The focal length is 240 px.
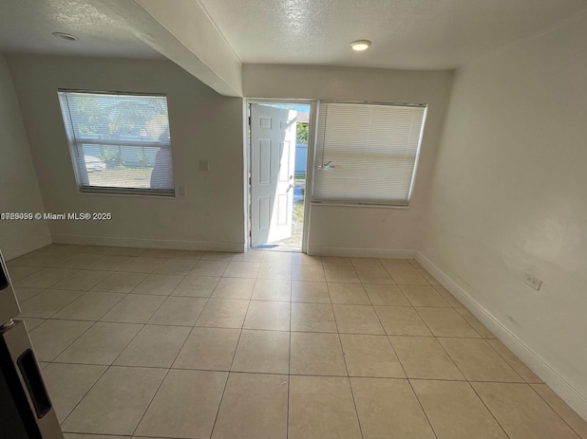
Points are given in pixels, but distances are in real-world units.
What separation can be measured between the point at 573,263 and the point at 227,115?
312cm

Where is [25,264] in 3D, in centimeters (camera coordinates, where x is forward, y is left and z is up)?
(267, 301, -50)

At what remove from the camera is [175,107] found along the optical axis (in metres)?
2.72

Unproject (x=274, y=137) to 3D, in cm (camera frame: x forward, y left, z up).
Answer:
(310, 25, 107)

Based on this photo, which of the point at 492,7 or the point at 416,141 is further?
the point at 416,141

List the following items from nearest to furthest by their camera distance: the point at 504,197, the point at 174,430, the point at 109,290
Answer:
1. the point at 174,430
2. the point at 504,197
3. the point at 109,290

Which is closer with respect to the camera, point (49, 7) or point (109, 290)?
point (49, 7)

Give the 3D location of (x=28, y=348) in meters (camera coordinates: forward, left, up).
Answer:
(0.64, 0.71, -0.34)

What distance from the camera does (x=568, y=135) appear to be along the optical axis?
4.76ft

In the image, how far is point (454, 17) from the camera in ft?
4.94

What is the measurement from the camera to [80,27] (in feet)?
6.19

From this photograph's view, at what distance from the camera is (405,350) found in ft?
5.64

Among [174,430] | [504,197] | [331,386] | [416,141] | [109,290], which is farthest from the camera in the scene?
[416,141]

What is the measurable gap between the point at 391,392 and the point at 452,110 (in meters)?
2.71

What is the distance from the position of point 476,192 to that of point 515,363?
52.7 inches

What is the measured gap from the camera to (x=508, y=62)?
1860 mm

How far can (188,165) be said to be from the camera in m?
2.90

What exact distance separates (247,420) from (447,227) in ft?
8.17

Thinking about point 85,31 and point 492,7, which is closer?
point 492,7

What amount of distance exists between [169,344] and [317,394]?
1070 mm

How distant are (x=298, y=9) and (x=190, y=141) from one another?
74.0 inches

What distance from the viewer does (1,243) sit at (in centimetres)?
268

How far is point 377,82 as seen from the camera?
2.59 metres
